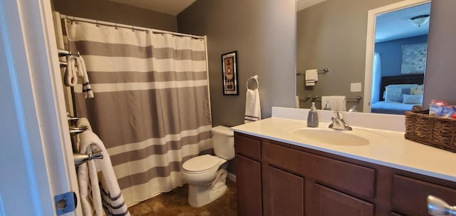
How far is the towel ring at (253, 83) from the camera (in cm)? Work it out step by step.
Edge pixels: (253, 75), (253, 89)
Real span ~ 14.7 cm
Apparent span = 89 - 75 = 14 px
Focal length ~ 190 px
Depth = focal length * real span / apparent span = 190 * 14.7 / 14 = 199.5 cm
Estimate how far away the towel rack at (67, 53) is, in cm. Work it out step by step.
Edge pixels: (57, 53), (80, 53)
Real span ~ 9.7 cm
Apparent span = 80 - 57 = 23 px
Depth = focal length * real span / apparent span = 190 * 9.7 / 23 = 80.1 cm
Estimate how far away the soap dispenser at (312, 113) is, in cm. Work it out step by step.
Edge pixels: (313, 102), (312, 127)
Real span ~ 19.2 cm
Apparent span = sqrt((313 - 312)**2 + (127 - 102)**2) = 25 px
Depth = focal length * real span / apparent span = 190 * 19.2 / 25 = 145.9 cm
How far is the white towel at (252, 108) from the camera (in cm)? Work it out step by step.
Edge pixels: (250, 89), (250, 122)
Real span ~ 32.5 cm
Apparent span = 122 - 89 = 33 px
Depth = focal length * real span / apparent span = 190 * 32.5 / 33 = 187.1 cm
